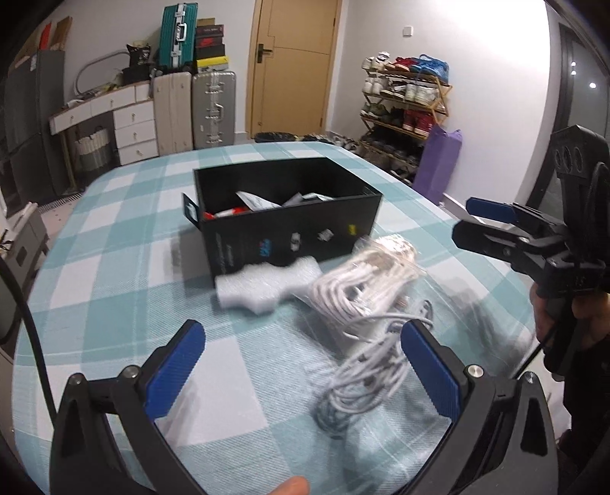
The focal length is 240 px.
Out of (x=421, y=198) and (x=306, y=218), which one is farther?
(x=421, y=198)

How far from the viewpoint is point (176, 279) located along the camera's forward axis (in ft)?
0.668

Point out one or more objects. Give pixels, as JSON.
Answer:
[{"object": "loose white cable", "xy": [365, 376]}]

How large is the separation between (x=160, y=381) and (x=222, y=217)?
123 mm

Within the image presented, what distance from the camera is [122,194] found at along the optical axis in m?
0.325

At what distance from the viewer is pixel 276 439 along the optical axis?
11.3 cm

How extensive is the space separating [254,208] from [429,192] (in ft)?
4.538

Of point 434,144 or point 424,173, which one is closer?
point 434,144

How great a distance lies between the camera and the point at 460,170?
1.233m

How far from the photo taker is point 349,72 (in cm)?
188.1

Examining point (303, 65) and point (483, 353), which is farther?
point (303, 65)

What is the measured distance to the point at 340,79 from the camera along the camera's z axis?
2029 millimetres

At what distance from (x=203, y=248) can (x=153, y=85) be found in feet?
5.841

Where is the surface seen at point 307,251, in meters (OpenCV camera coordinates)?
(0.003, -0.001, 0.226)

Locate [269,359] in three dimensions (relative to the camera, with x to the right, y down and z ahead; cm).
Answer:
(-2.5, 7.8, 15.9)

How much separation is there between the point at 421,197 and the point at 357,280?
1.120ft

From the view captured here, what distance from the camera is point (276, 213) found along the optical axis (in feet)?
0.595

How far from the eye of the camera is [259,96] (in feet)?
6.328
